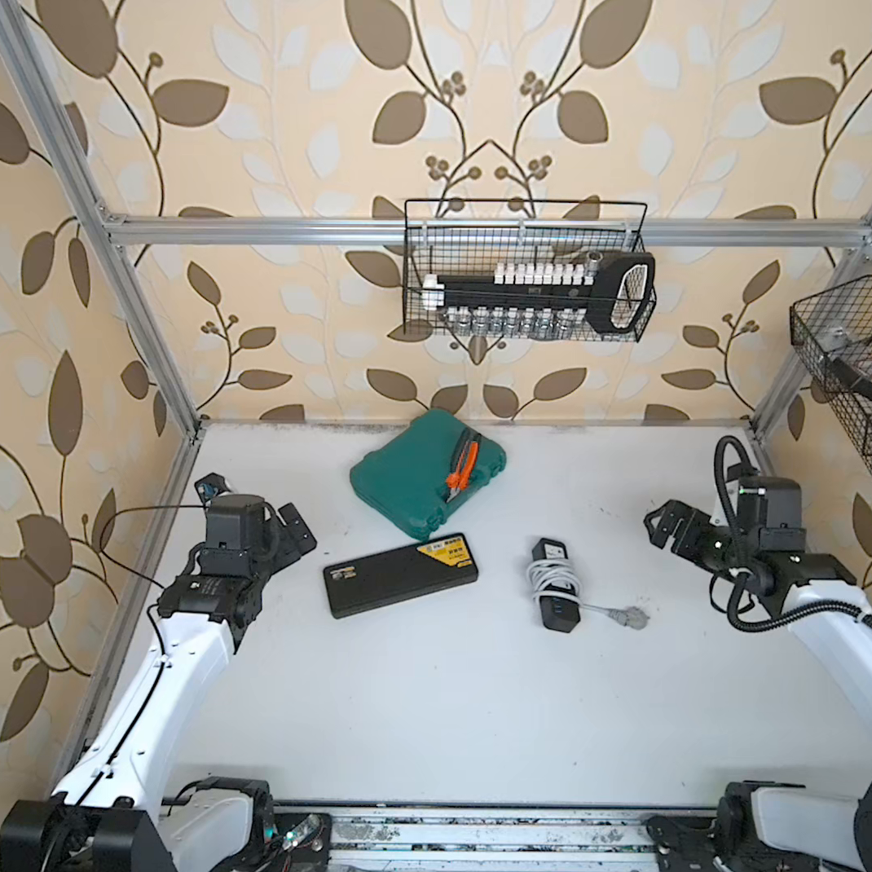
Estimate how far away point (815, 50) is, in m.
0.769
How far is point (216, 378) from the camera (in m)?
1.197
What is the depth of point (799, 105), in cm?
81.3
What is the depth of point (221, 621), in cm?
55.2
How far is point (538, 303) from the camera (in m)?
0.863
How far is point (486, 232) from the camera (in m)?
0.925
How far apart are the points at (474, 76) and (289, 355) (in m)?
0.564
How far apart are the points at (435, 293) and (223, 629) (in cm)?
52.9
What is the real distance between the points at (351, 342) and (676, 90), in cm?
62.5
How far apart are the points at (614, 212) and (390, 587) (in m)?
0.681
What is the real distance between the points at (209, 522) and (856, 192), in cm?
102.7
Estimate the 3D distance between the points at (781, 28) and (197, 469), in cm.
113.1
